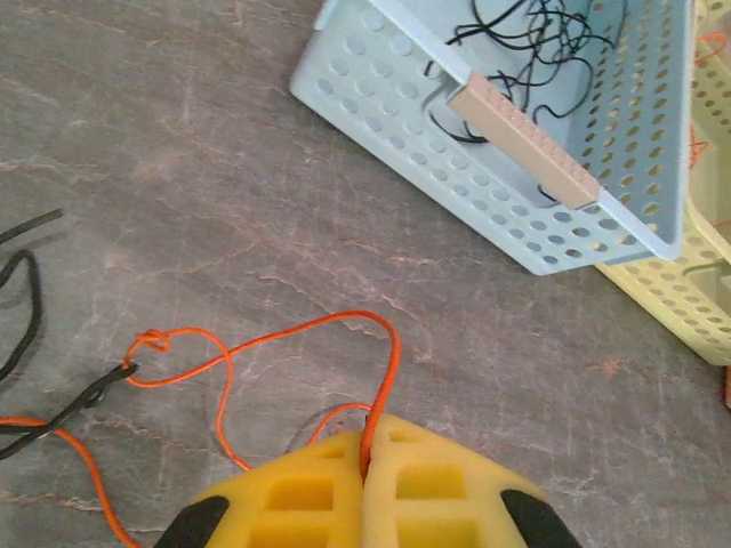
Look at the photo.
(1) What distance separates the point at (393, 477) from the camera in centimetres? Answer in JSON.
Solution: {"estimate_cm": 6.2}
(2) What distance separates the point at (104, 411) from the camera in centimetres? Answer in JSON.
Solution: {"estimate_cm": 16.0}
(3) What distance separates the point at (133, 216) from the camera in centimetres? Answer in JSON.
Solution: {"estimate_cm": 18.1}
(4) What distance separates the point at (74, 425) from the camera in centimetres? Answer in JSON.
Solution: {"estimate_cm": 15.5}
